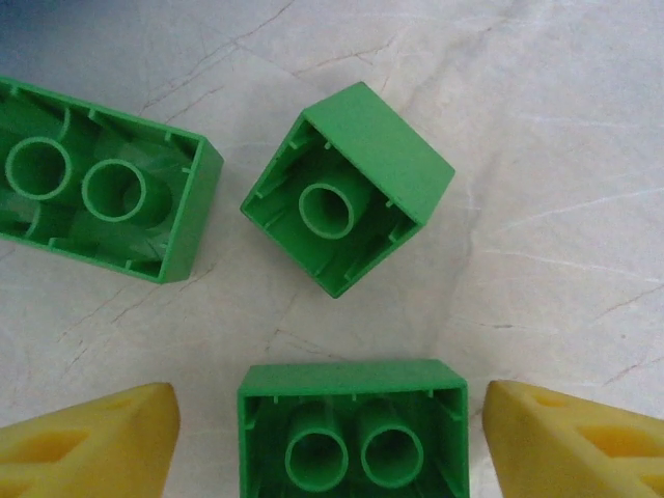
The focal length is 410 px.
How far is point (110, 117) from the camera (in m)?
0.084
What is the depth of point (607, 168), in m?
0.110
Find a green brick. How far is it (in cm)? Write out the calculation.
Location: (377, 430)
Endpoints: (239, 429), (467, 429)
Apparent size = 467 - 239 = 228 px
Real size: about 4.7 cm
Distance = focal length * real size / apparent size = 410 * 4.7 / 228 = 8.5 cm
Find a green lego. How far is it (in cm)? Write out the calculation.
Location: (354, 182)
Endpoints: (285, 251), (406, 123)
Apparent size = sqrt((406 - 285)^2 + (251 - 123)^2) = 176 px
Real size: about 4.0 cm
Distance = focal length * real size / apparent size = 410 * 4.0 / 176 = 9.3 cm
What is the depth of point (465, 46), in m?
0.108
